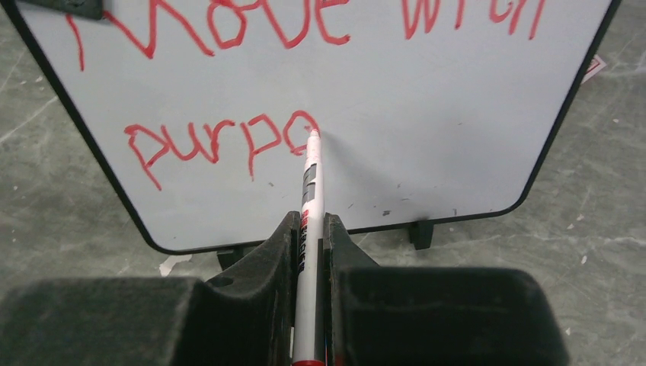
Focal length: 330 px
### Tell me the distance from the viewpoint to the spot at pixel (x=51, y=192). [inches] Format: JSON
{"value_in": 11.1}

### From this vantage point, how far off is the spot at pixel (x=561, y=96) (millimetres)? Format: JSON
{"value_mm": 209}

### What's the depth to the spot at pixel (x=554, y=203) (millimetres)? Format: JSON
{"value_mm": 315}

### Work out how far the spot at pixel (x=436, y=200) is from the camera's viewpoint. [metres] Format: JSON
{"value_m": 0.257}

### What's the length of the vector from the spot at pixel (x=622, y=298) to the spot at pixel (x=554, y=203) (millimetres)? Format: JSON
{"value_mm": 101}

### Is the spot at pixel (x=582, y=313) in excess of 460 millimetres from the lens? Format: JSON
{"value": false}

